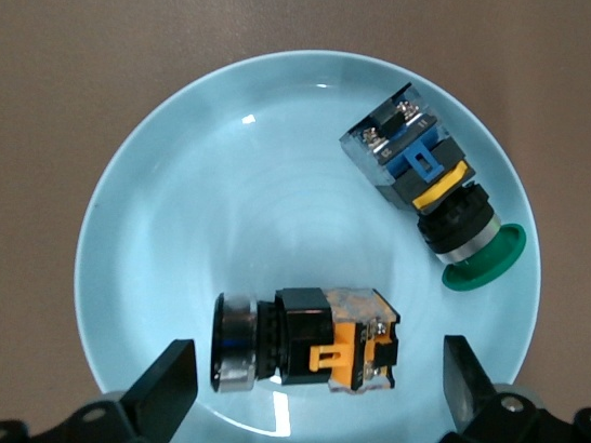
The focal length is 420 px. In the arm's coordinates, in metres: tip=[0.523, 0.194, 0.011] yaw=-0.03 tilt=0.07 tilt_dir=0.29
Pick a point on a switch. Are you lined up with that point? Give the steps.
Switch: at (306, 340)
Going straight down, the gripper lands at: (322, 346)
Offset right in the image ≈ -0.005 m
Offset up in the image ≈ 0.009 m
Image right, in the arm's axes = (cos(yaw), sin(yaw)) = (cos(-0.03), sin(-0.03)) = (1.000, -0.030)
Image up, in the arm's axes = (-sin(yaw), cos(yaw)) = (0.030, 1.000)
Move = offset right × image right + offset up × image up = -0.005 × (1.000, -0.030) + 0.009 × (0.030, 1.000) = (-0.005, 0.009) m
Target = tip + move = (0.523, 0.194) + (-0.005, 0.009) = (0.518, 0.203) m
Distance to move = √((-0.005)² + 0.009²) = 0.010 m
Lined up (within 0.02 m)? 0.010 < 0.02, so yes
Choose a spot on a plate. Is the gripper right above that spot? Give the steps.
Plate: at (182, 206)
Going straight down, the gripper lands at: (322, 346)
Offset right in the image ≈ -0.058 m
Offset up in the image ≈ 0.055 m
Image right, in the arm's axes = (cos(yaw), sin(yaw)) = (cos(-0.03), sin(-0.03)) = (1.000, -0.030)
Image up, in the arm's axes = (-sin(yaw), cos(yaw)) = (0.030, 1.000)
Move = offset right × image right + offset up × image up = -0.058 × (1.000, -0.030) + 0.055 × (0.030, 1.000) = (-0.056, 0.057) m
Target = tip + move = (0.523, 0.194) + (-0.056, 0.057) = (0.467, 0.251) m
Distance to move = √((-0.056)² + 0.057²) = 0.080 m
Lined up (within 0.02 m)? 0.080 ≥ 0.02, so no
